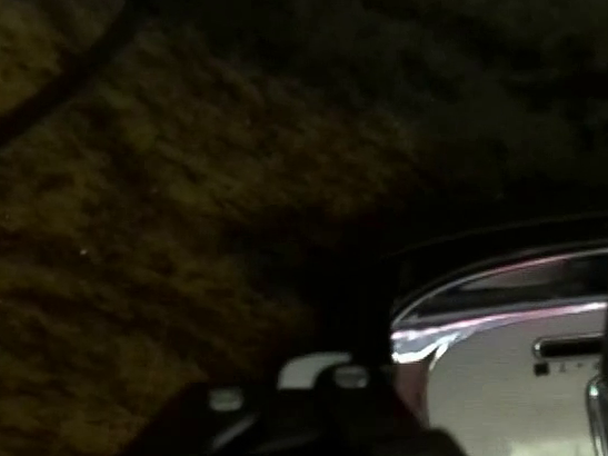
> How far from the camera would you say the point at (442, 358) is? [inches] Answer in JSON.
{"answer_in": 7.5}
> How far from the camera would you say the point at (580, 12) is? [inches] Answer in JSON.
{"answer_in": 7.4}
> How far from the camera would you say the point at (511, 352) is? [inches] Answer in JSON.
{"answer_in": 7.3}
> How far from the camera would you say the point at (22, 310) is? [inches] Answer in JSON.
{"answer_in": 11.4}
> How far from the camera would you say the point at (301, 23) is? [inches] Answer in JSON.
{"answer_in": 7.8}
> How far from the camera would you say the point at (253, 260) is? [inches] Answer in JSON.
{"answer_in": 10.1}
